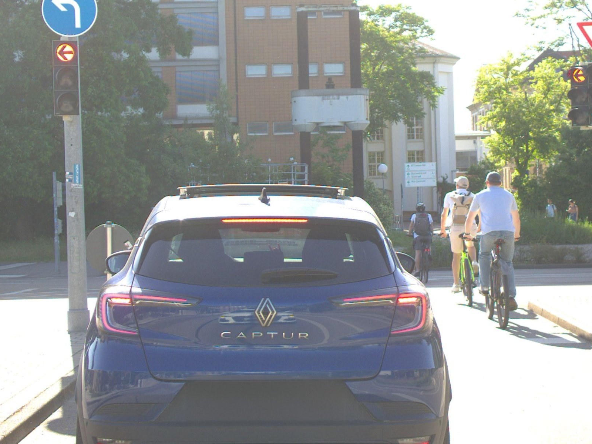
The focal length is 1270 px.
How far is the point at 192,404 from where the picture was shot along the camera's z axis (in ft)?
18.3

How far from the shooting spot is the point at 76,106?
2128 inches

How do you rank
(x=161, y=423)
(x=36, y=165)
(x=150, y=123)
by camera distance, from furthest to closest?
(x=150, y=123) > (x=36, y=165) > (x=161, y=423)

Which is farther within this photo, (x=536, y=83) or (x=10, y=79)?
(x=536, y=83)

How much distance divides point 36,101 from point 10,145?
256cm

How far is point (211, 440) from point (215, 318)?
1.76 ft

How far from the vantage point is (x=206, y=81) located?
79578 mm

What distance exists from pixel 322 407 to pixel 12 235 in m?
52.6

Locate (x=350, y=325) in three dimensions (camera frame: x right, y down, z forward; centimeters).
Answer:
(25, 46, 567)

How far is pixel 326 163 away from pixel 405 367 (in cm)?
5829

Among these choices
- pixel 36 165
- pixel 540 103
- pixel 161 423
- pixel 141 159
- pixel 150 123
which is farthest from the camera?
pixel 540 103

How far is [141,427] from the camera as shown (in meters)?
5.63

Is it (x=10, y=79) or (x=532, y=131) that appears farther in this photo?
(x=532, y=131)

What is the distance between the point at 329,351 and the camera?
561 cm

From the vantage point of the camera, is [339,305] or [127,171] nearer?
[339,305]

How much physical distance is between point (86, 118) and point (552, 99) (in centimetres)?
3492

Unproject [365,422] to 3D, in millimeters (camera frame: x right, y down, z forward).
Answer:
(310, 883, 5625)

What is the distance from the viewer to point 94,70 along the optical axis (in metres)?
54.4

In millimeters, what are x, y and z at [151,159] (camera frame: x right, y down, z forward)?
(-6939, -2990, 60794)

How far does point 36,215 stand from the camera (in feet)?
188

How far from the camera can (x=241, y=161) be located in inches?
1622

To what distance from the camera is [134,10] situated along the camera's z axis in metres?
64.8

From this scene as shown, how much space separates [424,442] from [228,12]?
247 ft
